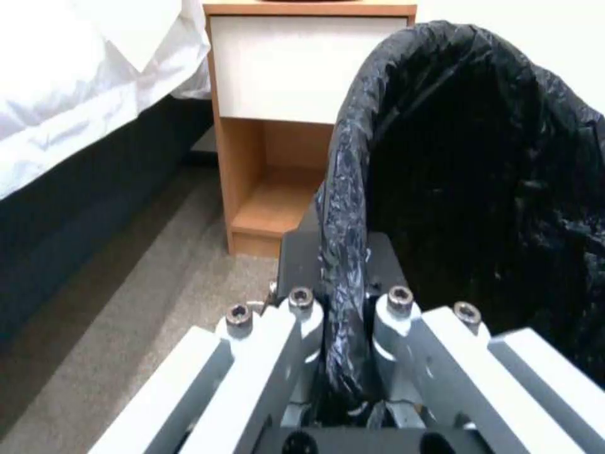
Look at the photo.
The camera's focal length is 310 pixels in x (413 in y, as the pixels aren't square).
Q: Quick sanity check: the spot at pixel column 374, row 32 more than 24 cm out from the camera? True or false?
A: true
Q: Quick one: the spot at pixel column 38, row 246 nearer the lens than the spot at pixel column 137, row 148? True or false?
A: true
Q: From this vantage point, how far off is the spot at pixel column 63, row 98? Reply in plain English.
A: 35.7 cm.
